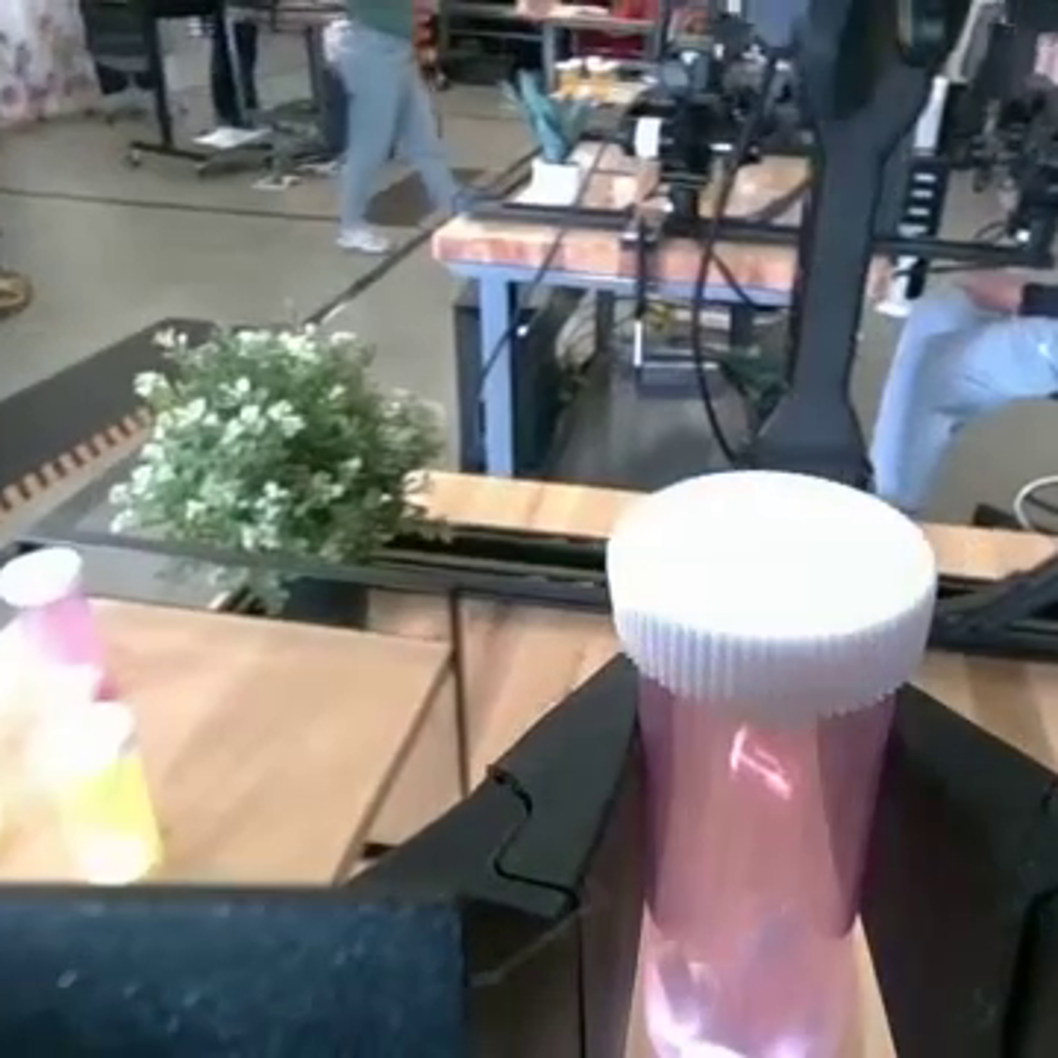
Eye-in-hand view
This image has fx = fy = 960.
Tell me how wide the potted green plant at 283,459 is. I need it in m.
0.157
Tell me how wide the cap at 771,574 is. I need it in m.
0.028
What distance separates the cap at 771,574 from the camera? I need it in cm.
8.2
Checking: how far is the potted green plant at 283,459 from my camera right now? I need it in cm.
52.3
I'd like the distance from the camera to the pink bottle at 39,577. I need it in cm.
34.5
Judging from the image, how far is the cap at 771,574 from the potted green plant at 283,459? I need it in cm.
49.6
